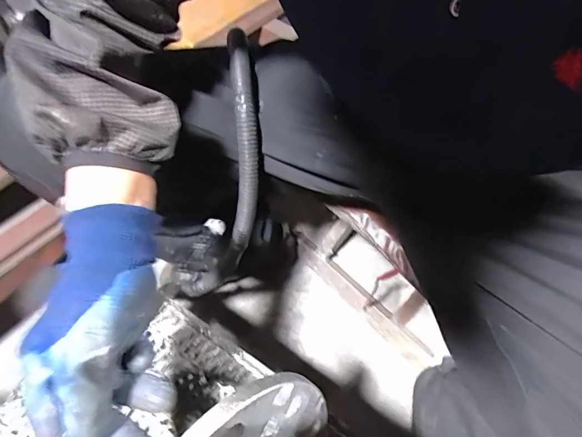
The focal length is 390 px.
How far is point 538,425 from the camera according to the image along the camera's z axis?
260mm

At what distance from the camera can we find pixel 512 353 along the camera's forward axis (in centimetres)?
28.4

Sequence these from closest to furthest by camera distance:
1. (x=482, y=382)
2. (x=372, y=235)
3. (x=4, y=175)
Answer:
(x=482, y=382) → (x=372, y=235) → (x=4, y=175)

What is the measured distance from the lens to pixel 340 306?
67.5 cm

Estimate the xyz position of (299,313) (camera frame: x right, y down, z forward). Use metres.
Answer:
(0.015, 0.164, 0.672)

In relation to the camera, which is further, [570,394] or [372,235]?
[372,235]

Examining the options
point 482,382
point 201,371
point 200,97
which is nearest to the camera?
point 482,382

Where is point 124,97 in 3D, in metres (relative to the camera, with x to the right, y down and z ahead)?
(-0.119, -0.087, 0.278)

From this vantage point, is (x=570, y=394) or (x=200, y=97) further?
(x=200, y=97)

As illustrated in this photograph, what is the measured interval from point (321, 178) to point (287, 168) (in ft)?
0.114

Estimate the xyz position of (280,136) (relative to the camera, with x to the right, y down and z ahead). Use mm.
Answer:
(-10, -79, 377)

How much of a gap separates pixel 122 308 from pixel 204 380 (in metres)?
0.205

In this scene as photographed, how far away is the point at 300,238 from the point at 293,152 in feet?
1.122

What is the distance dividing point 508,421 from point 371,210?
0.828ft

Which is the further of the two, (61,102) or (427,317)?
(427,317)

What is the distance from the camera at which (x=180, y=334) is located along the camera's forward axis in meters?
0.437

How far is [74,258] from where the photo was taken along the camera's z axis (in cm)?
24.2

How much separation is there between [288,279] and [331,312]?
0.094 meters

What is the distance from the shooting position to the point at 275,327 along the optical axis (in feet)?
2.154

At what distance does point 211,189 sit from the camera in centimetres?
39.8

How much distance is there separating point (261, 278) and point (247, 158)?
364 millimetres

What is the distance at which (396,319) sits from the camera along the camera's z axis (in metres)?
0.613

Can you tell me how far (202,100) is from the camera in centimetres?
36.8
